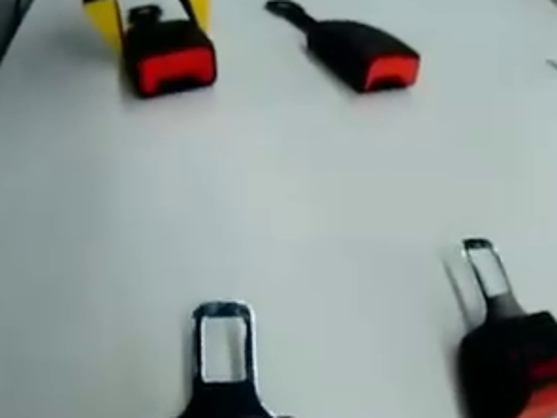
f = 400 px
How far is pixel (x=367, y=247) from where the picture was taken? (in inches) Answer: 7.0 inches
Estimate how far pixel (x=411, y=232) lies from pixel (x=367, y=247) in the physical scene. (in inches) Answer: 1.1 inches
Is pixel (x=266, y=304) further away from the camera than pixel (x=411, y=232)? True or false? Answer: false
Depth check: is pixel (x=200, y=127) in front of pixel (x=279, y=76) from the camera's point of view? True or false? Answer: true
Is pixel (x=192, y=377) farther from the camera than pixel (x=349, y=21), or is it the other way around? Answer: pixel (x=349, y=21)
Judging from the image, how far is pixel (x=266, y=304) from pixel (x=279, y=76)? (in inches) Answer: 6.4 inches
